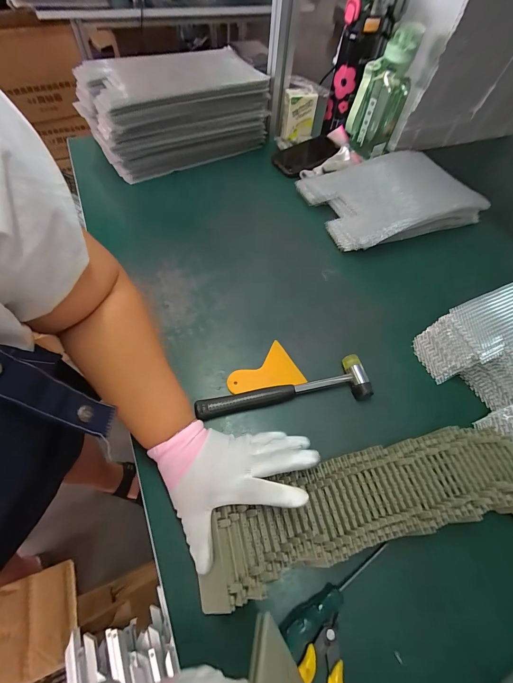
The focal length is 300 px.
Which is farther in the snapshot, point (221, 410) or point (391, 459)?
point (221, 410)

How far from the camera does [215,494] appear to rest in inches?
11.56

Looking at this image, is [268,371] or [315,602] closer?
[315,602]

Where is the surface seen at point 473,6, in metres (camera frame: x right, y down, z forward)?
(0.379, -0.587, 0.516)

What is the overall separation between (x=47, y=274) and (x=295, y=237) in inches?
19.37

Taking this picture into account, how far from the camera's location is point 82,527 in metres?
0.876

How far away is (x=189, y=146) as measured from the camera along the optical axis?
0.622 m

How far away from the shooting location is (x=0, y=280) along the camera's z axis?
7.18 inches

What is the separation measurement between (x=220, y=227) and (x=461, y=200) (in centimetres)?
47.5

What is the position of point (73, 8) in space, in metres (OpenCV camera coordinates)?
(-0.877, -1.595, 1.413)

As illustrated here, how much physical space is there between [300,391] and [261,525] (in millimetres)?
165

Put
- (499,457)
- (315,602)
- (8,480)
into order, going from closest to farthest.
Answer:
(315,602) < (499,457) < (8,480)

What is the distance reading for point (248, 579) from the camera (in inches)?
10.68

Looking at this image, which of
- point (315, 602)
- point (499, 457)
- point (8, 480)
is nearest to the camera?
point (315, 602)

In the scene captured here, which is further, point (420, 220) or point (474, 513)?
point (420, 220)

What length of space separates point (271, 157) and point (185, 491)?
2.274 ft

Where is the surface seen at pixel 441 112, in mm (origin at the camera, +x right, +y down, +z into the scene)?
(446, -554, 711)

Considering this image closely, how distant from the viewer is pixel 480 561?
13.95 inches

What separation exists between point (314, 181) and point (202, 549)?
0.643 meters

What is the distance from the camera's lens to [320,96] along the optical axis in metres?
0.644

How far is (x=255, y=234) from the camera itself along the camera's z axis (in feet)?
2.083

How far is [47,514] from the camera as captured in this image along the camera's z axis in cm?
87.4

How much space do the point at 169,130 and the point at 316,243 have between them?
366mm
